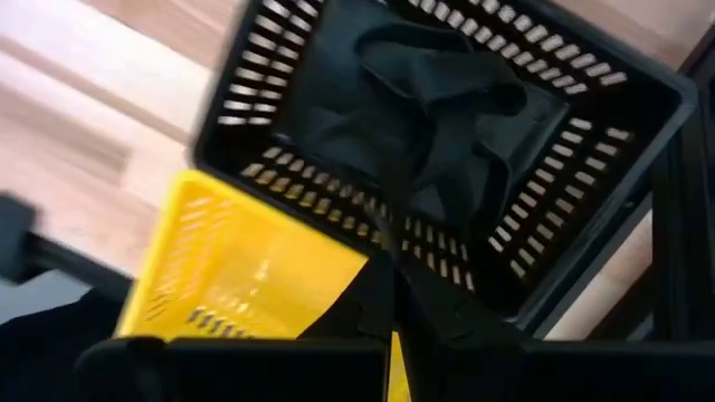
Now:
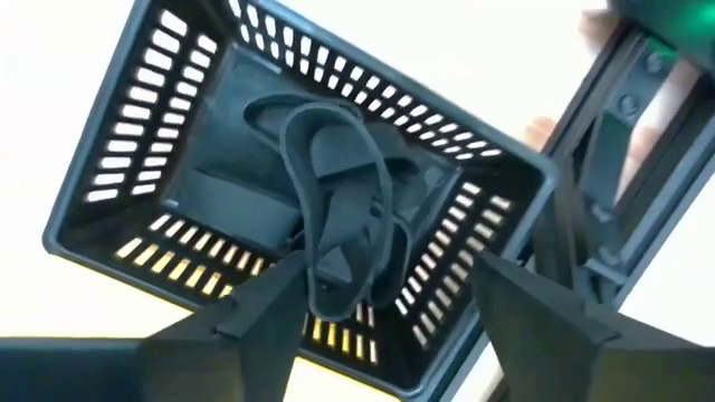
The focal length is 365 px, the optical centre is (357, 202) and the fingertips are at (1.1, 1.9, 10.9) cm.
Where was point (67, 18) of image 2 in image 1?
out of view
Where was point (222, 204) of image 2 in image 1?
[331, 137]
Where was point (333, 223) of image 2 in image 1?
[436, 154]
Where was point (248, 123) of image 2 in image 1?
[356, 56]
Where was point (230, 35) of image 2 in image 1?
out of view
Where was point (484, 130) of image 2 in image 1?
[611, 48]
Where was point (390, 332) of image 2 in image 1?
[485, 267]
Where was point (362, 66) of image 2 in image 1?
out of view
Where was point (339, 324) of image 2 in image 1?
[435, 254]
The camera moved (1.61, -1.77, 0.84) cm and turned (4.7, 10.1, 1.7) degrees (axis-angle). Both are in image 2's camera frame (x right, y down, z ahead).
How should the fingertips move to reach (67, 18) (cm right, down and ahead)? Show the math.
Match in image 1: out of view, so can't triangulate
Depth by eye ≈ 15.9 cm
Right of the camera ≈ -12.8 cm
Down from the camera ≈ -8.1 cm
Offset = (right, down, depth) - fingertips = (-12.8, -8.1, 15.9) - (1.1, 1.9, 10.9) = (-13.9, -10.0, 5.0) cm
Between the fingers? no
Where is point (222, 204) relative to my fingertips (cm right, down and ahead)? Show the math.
Match in image 1: (331, 137)
Lens distortion: small
Without the rotation = (331, 137) rotated by (-4.7, -10.1, -1.7) degrees = (264, 168)
Shift in x = 264 - 222 = 42 px
Pixels from centre = 264 - 357 = -93 px
Depth = (focal length * move right - pixels from centre * move ahead) / shift = (365 * 1.61 - (-93) * 0.84) / 42 = (587.65 - (-78.12)) / 42 = 665.77 / 42 = 15.9 cm
Right of the camera = (x - centre x) * depth / focal length = (222 - 357) * 15.9 / 365 = -5.9 cm
Down from the camera = (y - centre y) * depth / focal length = (204 - 202) * 15.9 / 365 = 0.1 cm
Offset = (right, down, depth) - fingertips = (-5.9, 0.1, 15.9) - (1.1, 1.9, 10.9) = (-7.0, -1.8, 5.0) cm
Between the fingers? no
